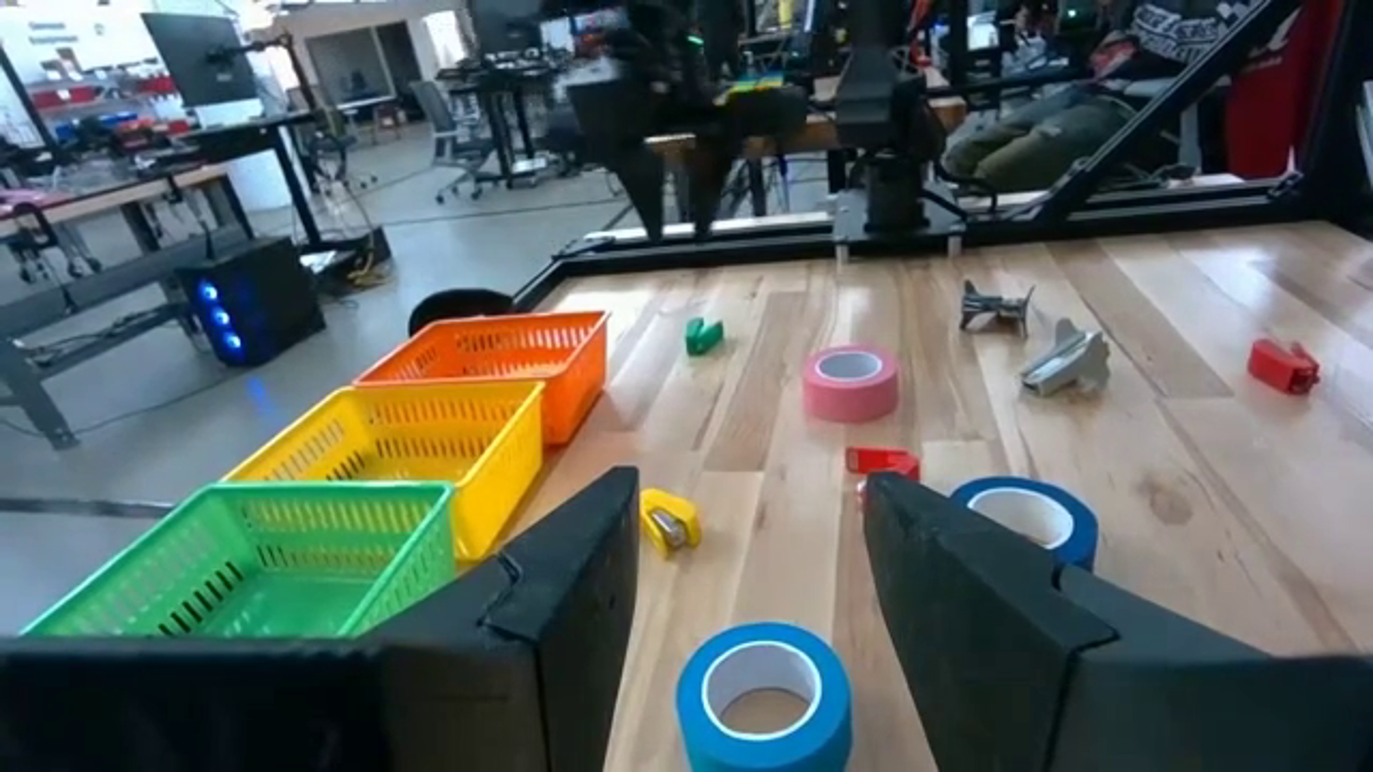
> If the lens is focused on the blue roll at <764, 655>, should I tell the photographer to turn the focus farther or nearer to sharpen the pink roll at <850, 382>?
farther
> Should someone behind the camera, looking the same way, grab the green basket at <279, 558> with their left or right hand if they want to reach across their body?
right
